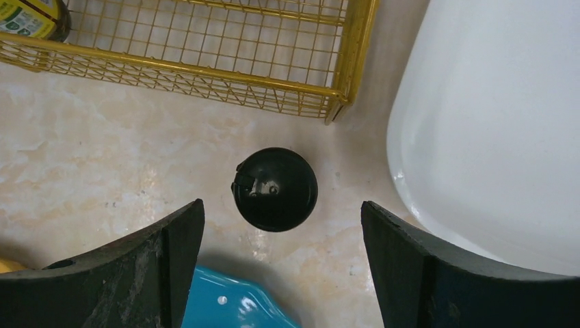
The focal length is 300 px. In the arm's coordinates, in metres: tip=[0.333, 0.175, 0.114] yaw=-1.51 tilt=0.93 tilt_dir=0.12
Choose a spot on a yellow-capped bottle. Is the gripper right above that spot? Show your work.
Yellow-capped bottle: pixel (37, 18)
Where the gripper would land: (282, 206)
Offset right in the image ≈ -0.157 m
Offset up in the image ≈ 0.115 m
Image right, in the arm's axes = (cos(yaw), sin(yaw)) = (cos(-1.51), sin(-1.51)) = (0.061, -0.998)
Image up, in the arm's axes = (-sin(yaw), cos(yaw)) = (0.998, 0.061)
Move = offset right × image right + offset up × image up = -0.157 × (0.061, -0.998) + 0.115 × (0.998, 0.061) = (0.105, 0.164) m
New position = tip + move = (0.333, 0.175) + (0.105, 0.164) = (0.438, 0.339) m
Distance to move = √(0.105² + 0.164²) = 0.195 m
Lined up (within 0.02 m)? 0.195 ≥ 0.02, so no
